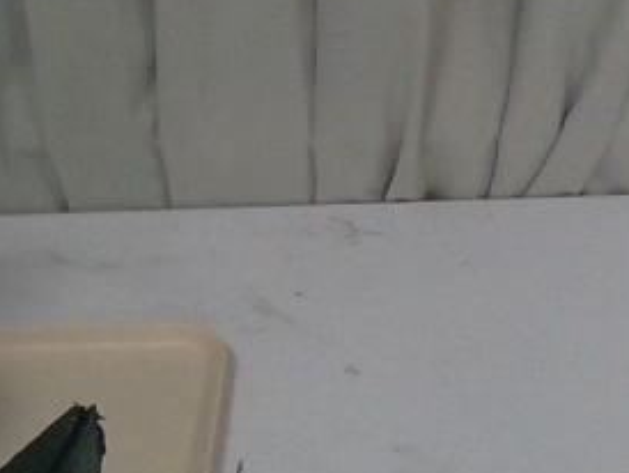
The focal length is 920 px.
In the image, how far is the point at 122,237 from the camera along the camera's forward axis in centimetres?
62.1

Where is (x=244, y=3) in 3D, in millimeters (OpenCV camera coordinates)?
(-40, -136, 531)

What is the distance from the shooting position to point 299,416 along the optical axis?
0.47 metres

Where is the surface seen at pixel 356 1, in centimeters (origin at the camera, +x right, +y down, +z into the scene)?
(2.5, -13.7, 52.6)

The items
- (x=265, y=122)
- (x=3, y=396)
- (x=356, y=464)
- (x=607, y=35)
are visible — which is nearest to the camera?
(x=356, y=464)

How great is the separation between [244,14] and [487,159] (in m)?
0.19

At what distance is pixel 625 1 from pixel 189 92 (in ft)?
0.88

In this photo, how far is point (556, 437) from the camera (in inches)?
17.82

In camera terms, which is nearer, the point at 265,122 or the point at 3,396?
the point at 3,396

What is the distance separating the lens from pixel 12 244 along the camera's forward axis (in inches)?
24.35

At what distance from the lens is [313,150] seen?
0.61m

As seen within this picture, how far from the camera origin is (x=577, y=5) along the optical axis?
20.92 inches

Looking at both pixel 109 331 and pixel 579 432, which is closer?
pixel 579 432

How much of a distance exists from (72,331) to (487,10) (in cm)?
30.8

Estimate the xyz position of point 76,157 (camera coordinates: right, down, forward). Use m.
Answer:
(-0.154, -0.052, 0.603)

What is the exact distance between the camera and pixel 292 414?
0.47 meters

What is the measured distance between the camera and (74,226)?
634 mm

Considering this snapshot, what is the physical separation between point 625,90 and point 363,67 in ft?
0.55

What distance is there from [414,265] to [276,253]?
90mm

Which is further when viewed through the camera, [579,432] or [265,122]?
[265,122]

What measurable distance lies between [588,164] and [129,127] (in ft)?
1.01

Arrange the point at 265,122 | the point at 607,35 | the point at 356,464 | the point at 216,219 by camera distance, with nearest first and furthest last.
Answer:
the point at 356,464 → the point at 607,35 → the point at 265,122 → the point at 216,219

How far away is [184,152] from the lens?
602 millimetres
